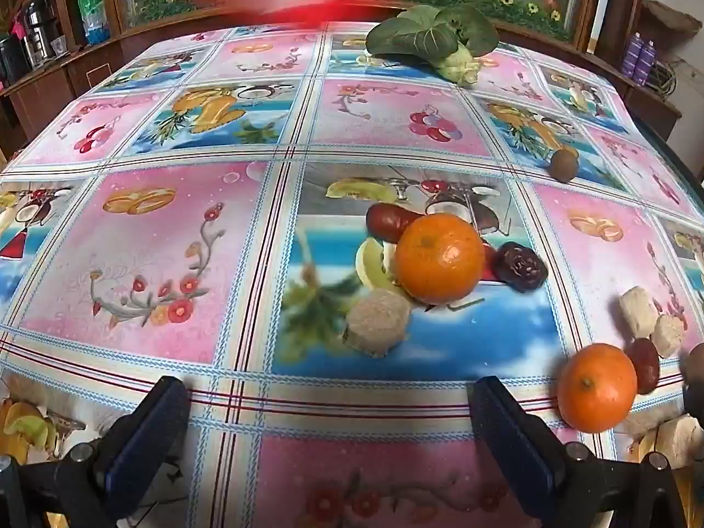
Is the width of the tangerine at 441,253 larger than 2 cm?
yes
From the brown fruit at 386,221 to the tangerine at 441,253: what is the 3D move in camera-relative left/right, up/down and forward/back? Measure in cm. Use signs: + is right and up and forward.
[+1.4, -1.6, -3.2]
